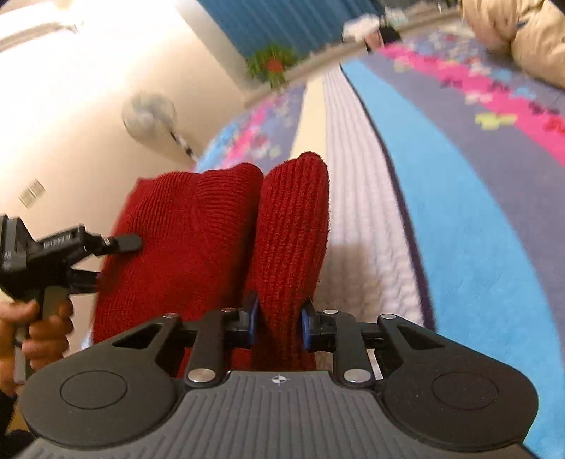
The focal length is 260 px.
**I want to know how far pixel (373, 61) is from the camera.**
Pixel (373, 61) sits about 0.926 metres away.

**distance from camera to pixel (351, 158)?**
Roughly 0.440 metres from the viewpoint.

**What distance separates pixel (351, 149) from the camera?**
It's about 0.464 metres away.

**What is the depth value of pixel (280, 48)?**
I'd estimate 1.748 metres.

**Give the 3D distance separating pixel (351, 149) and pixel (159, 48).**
Somewhere around 2.103 metres.

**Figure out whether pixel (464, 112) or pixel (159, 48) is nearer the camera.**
Pixel (464, 112) is closest.

